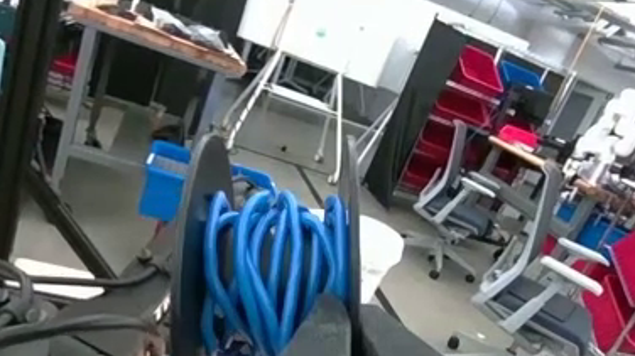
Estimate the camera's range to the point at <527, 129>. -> About 473.6 centimetres.
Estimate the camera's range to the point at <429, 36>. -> About 488.8 centimetres.
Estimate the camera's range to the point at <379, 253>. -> About 203.5 centimetres.
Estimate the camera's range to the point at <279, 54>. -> About 494.2 centimetres.
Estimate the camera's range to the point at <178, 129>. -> About 322.3 centimetres.
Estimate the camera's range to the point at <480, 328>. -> About 323.8 centimetres.
